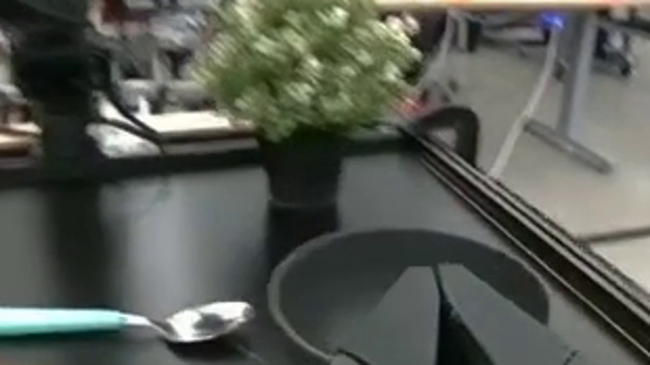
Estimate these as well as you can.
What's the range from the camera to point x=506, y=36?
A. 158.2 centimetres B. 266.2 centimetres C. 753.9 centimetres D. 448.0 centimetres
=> D
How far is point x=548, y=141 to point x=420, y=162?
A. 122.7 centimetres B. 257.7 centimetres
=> B
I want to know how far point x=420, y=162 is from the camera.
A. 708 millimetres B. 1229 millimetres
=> A
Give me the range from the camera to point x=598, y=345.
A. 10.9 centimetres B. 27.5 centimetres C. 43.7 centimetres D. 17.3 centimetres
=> C
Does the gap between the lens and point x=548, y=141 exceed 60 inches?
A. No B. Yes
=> B
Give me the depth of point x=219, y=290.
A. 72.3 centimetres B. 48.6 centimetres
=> B
